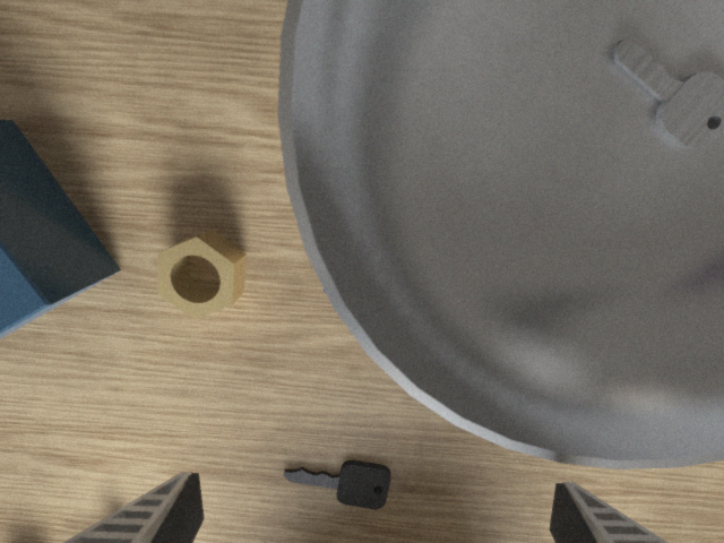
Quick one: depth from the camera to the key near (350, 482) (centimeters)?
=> Looks like 17.7 centimeters.
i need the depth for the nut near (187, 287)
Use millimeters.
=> Its depth is about 150 millimeters.
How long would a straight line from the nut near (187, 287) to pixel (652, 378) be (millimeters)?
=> I get 157 millimeters.
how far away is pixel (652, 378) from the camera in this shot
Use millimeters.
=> It's 132 millimeters away.
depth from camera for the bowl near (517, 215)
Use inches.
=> The camera is 5.5 inches from the bowl near (517, 215).
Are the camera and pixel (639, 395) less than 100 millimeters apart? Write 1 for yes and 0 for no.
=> 0
